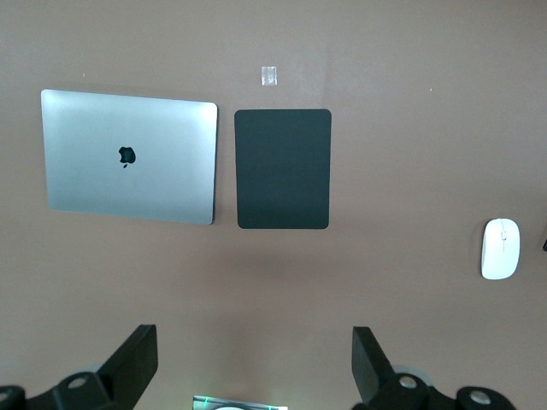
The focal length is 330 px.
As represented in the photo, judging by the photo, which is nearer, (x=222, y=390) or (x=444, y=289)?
(x=444, y=289)

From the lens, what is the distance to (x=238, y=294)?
63.2 cm

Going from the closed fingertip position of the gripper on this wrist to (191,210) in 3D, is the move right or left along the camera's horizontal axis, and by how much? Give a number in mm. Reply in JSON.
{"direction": "left", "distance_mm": 140}

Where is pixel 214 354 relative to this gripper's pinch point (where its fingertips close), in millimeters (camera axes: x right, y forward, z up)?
(-115, 499, -232)

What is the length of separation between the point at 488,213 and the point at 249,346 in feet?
1.664

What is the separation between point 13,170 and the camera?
0.599 meters

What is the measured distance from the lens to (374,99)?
54.2cm

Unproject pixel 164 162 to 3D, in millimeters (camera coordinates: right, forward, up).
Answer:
(-193, 572, 80)

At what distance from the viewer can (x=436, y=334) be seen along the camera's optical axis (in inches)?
24.82

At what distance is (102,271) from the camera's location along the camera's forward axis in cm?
63.5

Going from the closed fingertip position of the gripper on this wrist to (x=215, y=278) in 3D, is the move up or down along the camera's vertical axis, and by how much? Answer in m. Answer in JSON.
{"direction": "down", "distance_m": 0.069}

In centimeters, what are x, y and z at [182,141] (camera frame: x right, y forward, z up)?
(-15.9, 56.3, 11.5)

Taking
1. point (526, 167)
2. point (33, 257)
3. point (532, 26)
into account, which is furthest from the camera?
point (33, 257)

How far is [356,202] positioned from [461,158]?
190 mm

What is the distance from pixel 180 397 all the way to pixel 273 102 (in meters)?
0.623

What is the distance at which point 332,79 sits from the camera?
53.8 centimetres

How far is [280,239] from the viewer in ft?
1.980

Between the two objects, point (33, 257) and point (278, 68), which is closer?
point (278, 68)

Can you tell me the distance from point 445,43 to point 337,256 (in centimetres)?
39.1

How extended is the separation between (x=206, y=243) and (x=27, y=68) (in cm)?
42.4

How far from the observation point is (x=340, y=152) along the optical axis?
0.564 metres

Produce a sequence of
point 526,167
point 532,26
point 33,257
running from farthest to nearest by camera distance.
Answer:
point 33,257
point 526,167
point 532,26

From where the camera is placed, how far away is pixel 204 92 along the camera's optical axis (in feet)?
1.814

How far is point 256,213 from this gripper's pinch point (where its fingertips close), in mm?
434

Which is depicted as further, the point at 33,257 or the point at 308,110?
the point at 33,257

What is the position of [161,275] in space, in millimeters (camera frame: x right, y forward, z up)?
(-220, 631, -128)

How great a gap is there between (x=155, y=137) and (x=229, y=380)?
499 millimetres
